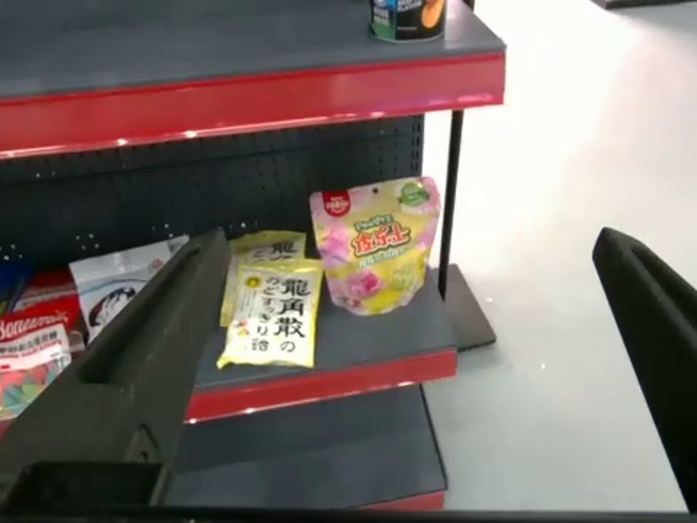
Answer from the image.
Question: Can you tell me whether the surface at (218, 445) or the surface at (677, 252) is closer to the camera?
Answer: The surface at (218, 445), it seems.

Question: Does the surface at (449, 358) or the surface at (336, 435) sit farther from the camera?
Answer: The farther one is the surface at (336, 435).

Question: Which is farther from the spot the photo was taken from, the surface at (292, 365) or the surface at (169, 34)?
Answer: That would be the surface at (292, 365).

Question: What's the camera depth reading for the surface at (670, 218) (cm)? A rough figure will do.
Answer: The surface at (670, 218) sits about 166 centimeters away.

